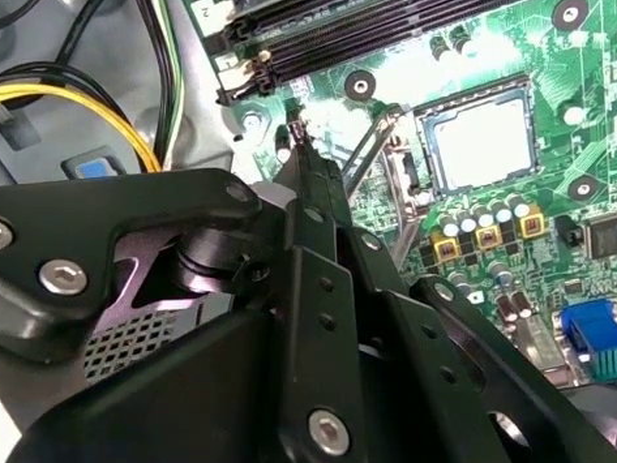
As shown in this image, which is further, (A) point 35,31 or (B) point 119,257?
(A) point 35,31

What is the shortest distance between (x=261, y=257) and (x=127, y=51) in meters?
0.128

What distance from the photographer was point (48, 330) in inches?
2.60

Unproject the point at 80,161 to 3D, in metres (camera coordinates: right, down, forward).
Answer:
(-0.102, -0.031, 0.223)

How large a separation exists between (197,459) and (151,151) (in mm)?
141

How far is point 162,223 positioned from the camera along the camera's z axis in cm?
9.4

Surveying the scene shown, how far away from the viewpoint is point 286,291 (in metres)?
0.090

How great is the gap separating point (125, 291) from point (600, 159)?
0.655 ft

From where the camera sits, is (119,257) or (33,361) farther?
(119,257)

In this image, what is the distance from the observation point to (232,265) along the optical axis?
0.113 m

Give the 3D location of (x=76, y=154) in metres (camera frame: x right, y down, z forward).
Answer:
(-0.103, -0.034, 0.220)

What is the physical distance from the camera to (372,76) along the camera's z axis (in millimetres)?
194

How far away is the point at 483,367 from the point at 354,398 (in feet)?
0.156

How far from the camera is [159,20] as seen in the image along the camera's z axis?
0.572 feet

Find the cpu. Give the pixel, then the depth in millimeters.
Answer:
(481, 145), 205 millimeters

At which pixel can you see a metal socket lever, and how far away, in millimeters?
(373,157), 206 millimeters

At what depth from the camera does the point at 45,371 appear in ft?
0.229

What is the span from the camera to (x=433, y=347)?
0.093 metres

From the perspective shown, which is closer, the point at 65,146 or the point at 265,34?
the point at 265,34
